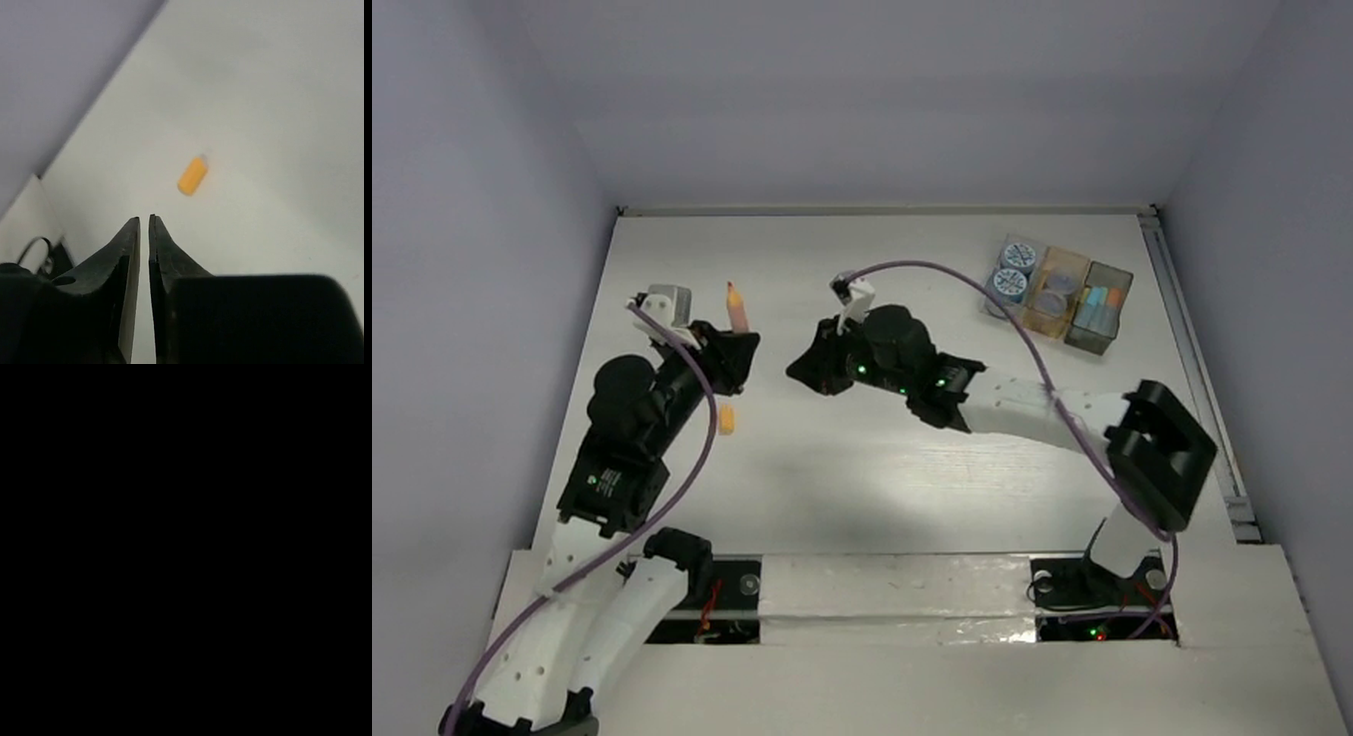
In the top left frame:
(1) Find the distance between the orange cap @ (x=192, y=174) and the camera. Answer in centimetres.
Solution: 36 centimetres
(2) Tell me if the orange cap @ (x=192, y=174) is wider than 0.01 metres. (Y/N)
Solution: Y
